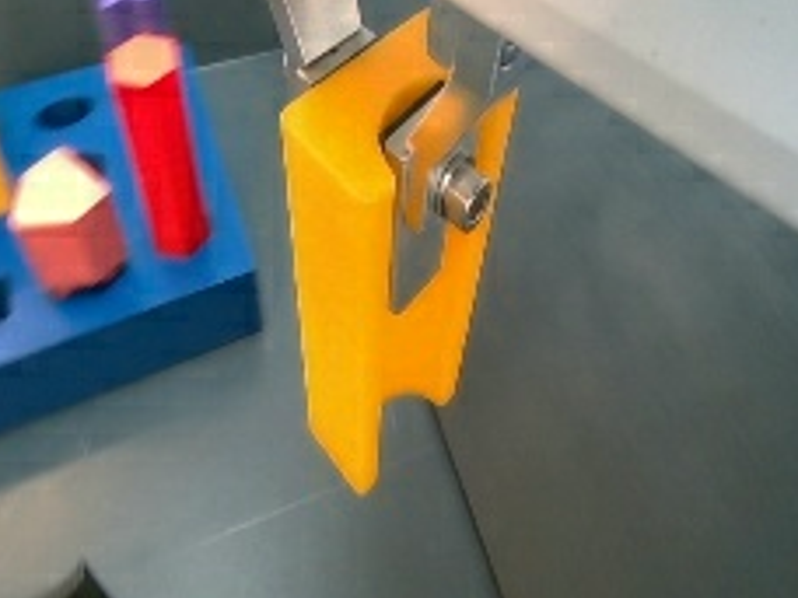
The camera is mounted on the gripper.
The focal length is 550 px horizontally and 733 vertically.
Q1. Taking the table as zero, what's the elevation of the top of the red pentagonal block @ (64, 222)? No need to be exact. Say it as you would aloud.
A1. Four inches.

